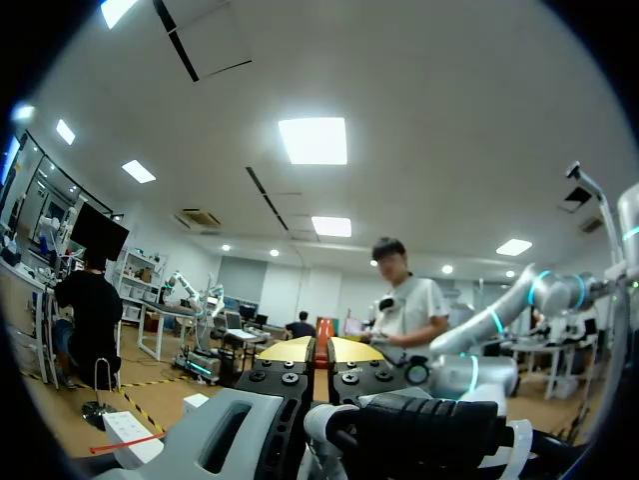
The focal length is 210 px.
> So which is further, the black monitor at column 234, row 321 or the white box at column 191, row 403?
Of the black monitor at column 234, row 321 and the white box at column 191, row 403, the more distant from the viewpoint is the black monitor.
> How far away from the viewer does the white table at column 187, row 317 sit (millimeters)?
The white table at column 187, row 317 has a depth from the camera of 2498 millimeters.
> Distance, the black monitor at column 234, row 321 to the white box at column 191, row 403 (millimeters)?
The actual distance between the black monitor at column 234, row 321 and the white box at column 191, row 403 is close to 2406 millimeters.
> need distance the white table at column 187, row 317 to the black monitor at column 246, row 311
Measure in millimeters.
The Euclidean distance from the white table at column 187, row 317 to the black monitor at column 246, row 311 measures 2519 millimeters.
